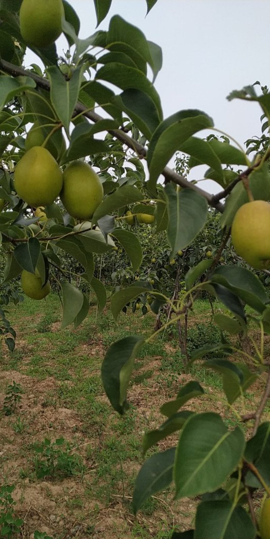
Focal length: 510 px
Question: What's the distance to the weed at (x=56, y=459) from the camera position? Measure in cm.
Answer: ~243.0 centimetres

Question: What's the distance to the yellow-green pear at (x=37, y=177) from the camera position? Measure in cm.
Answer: ~77.6 centimetres

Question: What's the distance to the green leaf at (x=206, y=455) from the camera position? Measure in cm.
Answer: ~58.0 centimetres

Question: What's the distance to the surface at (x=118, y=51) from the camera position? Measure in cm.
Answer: ~74.6 centimetres

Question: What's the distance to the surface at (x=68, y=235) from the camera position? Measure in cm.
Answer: ~104.0 centimetres

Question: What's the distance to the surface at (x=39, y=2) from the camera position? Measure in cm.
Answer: ~72.3 centimetres

